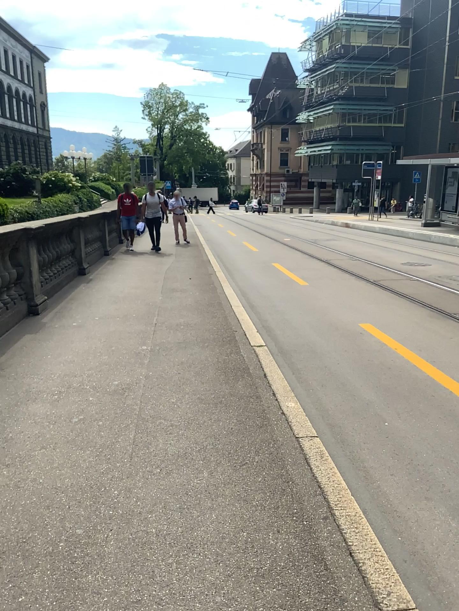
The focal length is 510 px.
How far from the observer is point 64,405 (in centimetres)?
336

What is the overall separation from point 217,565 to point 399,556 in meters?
0.82

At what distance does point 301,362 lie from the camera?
14.8 feet

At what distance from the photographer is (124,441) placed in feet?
9.63

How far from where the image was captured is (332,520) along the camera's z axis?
2.29m

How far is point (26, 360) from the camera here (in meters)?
4.24

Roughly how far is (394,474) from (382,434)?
476 millimetres

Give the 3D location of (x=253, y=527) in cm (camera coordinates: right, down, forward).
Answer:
(11, 100, 223)

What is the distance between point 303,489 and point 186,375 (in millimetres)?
1642

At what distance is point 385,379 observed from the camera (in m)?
4.17

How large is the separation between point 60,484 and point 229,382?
1.62 m

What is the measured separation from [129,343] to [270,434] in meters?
1.99

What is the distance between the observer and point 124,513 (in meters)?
2.30

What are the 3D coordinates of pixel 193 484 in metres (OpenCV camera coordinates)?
(-0.17, 0.93, 2.54)

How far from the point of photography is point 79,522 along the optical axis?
7.31ft

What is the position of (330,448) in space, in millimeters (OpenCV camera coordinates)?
(615, 910, 3094)

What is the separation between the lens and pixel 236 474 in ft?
8.65

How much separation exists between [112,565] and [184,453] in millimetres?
888
